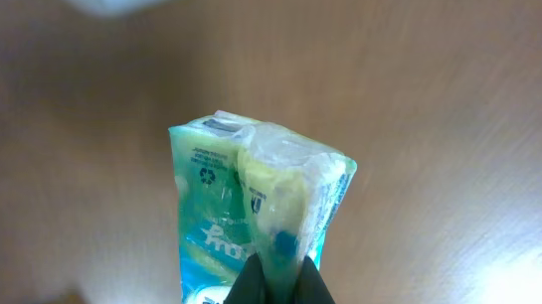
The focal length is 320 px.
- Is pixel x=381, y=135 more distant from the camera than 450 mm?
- No.
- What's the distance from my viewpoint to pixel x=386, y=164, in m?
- Roughly 0.190 m from the viewpoint.
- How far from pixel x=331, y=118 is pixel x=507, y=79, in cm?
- Best guess: 9.9 cm.
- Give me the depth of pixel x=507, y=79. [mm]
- 175 mm or so.
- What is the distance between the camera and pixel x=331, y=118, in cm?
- Depth: 19.4 cm.
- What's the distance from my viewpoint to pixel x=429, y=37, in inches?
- The camera is 7.1 in from pixel x=429, y=37.
